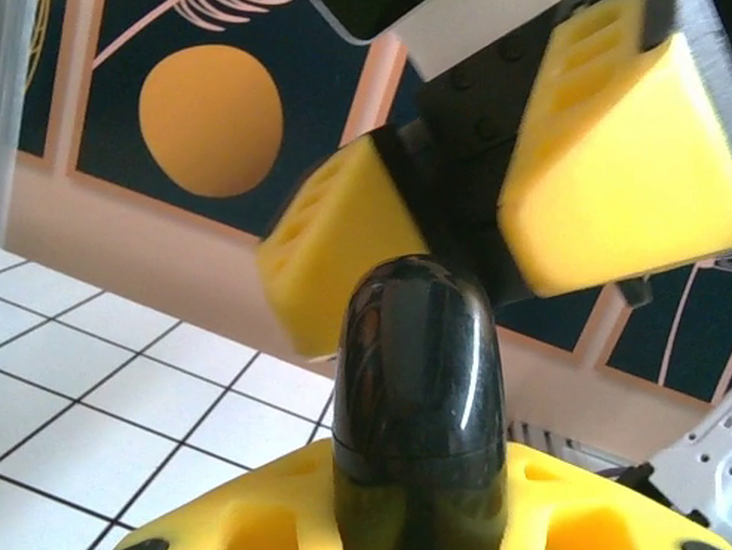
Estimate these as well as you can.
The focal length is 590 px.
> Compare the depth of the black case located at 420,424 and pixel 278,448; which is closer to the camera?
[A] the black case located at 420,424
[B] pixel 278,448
[A] the black case located at 420,424
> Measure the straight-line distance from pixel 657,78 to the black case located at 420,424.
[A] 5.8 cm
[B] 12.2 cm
[A] 5.8 cm
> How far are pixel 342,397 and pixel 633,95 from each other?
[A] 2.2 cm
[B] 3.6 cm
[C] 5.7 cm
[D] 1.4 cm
[C] 5.7 cm
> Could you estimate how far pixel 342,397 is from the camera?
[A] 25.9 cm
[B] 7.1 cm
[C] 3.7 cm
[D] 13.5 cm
[B] 7.1 cm
